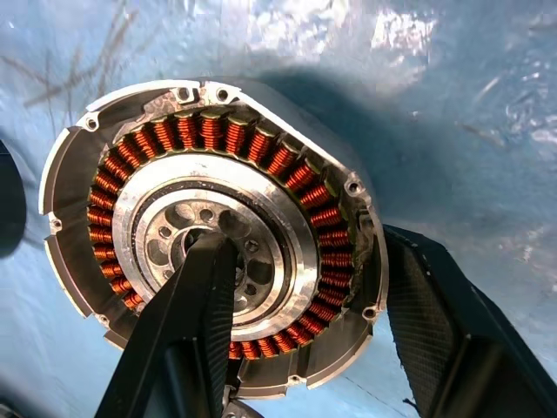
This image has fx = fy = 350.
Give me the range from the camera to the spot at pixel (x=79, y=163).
102 millimetres
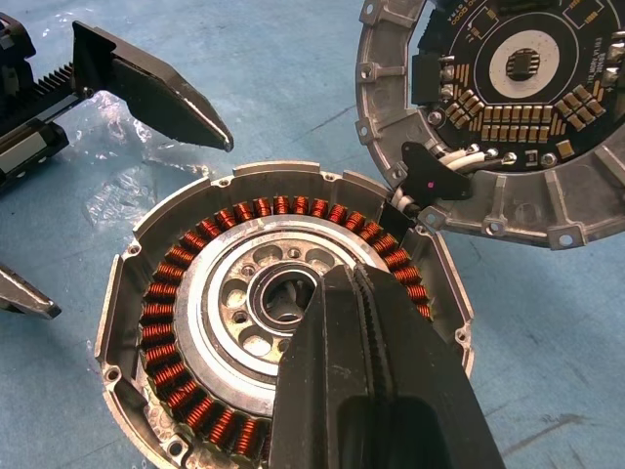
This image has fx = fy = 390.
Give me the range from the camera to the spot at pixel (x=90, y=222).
154 millimetres
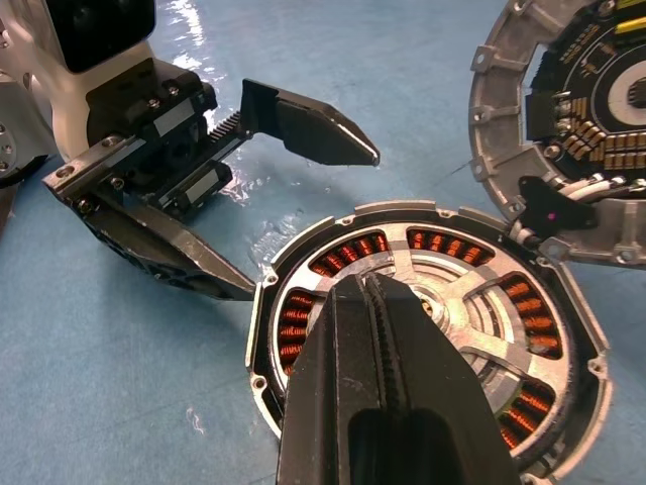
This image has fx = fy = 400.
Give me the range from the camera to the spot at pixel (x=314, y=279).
131 millimetres
